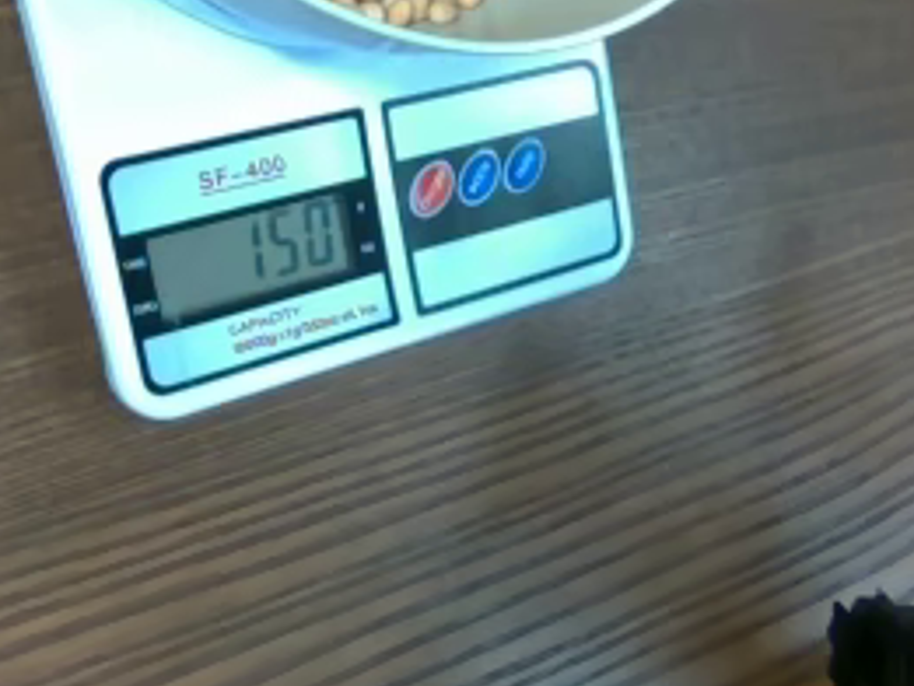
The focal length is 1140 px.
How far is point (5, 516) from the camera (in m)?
0.263
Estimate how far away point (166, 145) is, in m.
0.260
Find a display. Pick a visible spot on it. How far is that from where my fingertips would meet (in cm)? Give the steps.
Where the fingertips would meet: at (326, 653), depth ≈ 9.5 cm
Display: at (236, 260), depth ≈ 27.0 cm
Ahead = object depth − fingertip depth = 27.0 − 9.5 = 17.5 cm
Right of the fingertips ≈ -2.3 cm
Down from the fingertips ≈ -3.2 cm
Straight-line distance = √(ahead² + right² + down²) = √(17.5² + (-2.3)² + (-3.2)²) = 17.9 cm
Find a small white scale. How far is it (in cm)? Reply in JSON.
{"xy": [337, 197], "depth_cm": 27.9}
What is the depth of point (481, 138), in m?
0.296
